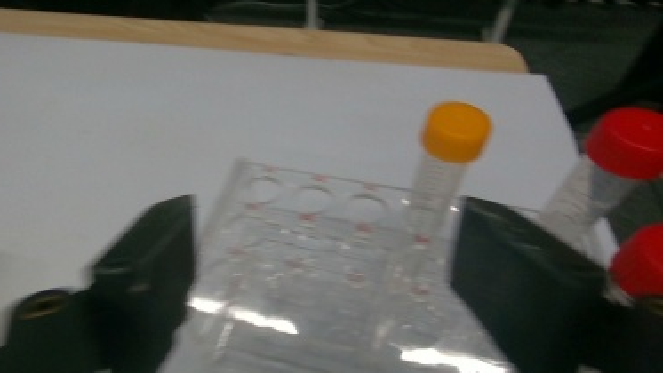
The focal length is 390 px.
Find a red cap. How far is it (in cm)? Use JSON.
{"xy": [624, 139], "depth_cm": 11.0}
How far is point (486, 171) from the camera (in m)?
0.277
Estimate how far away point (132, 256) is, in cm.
6.9
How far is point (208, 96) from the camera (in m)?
0.349
